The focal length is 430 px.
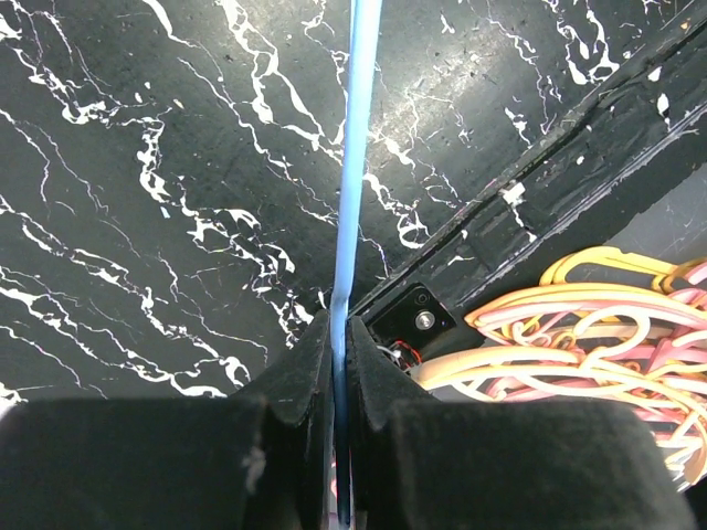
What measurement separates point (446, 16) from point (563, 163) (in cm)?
17.6

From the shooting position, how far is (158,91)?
12.75 inches

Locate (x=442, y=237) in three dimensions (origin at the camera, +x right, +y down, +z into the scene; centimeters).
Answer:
(9.2, -2.8, 41.3)

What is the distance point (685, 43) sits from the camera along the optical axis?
15.13 inches

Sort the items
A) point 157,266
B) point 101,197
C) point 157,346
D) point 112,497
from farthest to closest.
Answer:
point 157,346, point 157,266, point 101,197, point 112,497

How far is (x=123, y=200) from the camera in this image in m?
0.349

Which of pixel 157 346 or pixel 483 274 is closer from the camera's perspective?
pixel 157 346

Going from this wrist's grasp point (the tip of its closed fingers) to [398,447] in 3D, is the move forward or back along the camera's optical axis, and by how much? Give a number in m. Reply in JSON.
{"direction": "back", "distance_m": 0.117}

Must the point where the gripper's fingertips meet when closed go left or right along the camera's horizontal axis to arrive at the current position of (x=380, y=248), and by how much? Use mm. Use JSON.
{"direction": "right", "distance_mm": 34}

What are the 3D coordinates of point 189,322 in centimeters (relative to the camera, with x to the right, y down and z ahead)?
(-14.4, 5.1, 39.9)

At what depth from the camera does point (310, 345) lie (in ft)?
0.361

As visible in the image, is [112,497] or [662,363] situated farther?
[662,363]

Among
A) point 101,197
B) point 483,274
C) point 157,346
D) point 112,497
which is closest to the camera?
point 112,497

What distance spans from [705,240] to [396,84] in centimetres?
38.4

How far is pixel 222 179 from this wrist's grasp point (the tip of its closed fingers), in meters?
0.247

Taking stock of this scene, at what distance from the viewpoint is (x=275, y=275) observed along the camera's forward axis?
39.6 centimetres

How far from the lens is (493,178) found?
398 mm

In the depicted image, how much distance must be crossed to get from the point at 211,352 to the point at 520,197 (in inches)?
13.06

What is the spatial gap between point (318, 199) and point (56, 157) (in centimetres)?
20.5

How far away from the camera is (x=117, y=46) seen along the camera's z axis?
30.9cm

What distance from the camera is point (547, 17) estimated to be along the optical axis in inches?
13.88

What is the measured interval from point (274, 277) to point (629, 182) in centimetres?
35.8

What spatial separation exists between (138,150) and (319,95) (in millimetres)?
149

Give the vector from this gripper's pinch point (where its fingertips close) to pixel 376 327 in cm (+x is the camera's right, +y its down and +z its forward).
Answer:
(3.2, 4.0, 28.3)

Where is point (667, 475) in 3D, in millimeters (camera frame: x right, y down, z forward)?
(23, 15, 31)

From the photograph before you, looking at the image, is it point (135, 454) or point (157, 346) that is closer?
point (135, 454)

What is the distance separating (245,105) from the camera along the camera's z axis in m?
0.339
